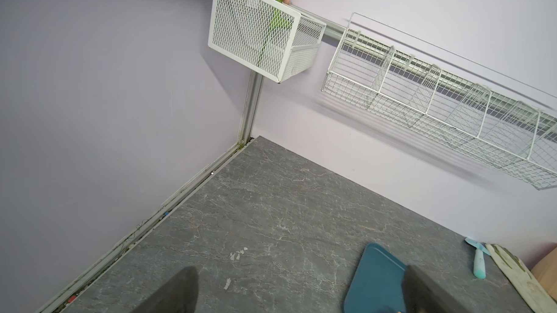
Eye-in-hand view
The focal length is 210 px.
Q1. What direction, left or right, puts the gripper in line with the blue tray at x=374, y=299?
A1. Right.

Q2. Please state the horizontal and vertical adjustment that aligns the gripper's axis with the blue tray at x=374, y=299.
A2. Right: 0.161 metres; down: 0.326 metres.

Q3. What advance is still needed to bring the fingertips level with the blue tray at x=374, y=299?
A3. Approximately 0.189 metres.

